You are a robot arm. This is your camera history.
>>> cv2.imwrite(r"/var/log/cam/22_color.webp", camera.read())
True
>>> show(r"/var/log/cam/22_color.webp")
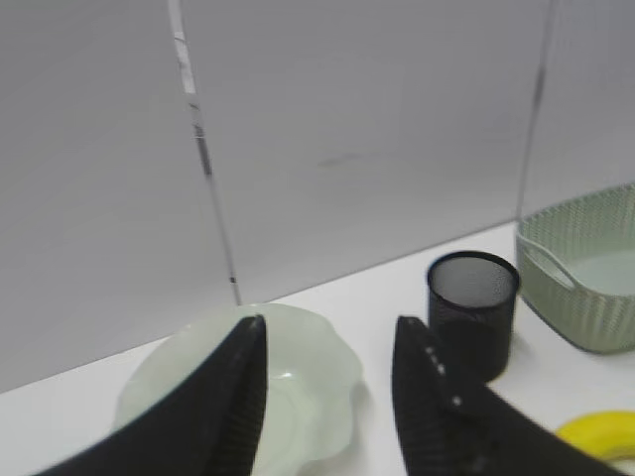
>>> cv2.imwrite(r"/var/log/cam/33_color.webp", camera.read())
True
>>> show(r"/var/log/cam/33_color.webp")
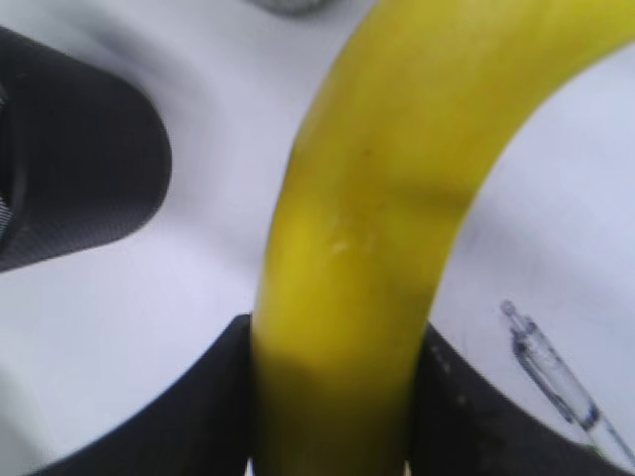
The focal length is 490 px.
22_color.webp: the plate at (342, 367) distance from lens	43.8 centimetres.
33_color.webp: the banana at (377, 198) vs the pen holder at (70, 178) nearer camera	The banana.
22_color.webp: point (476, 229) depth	66.5 centimetres.
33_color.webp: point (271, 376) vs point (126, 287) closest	Point (271, 376).
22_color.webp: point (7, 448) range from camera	46.7 centimetres.
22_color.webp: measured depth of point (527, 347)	47.8 centimetres.
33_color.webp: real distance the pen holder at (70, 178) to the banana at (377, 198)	9.3 centimetres.
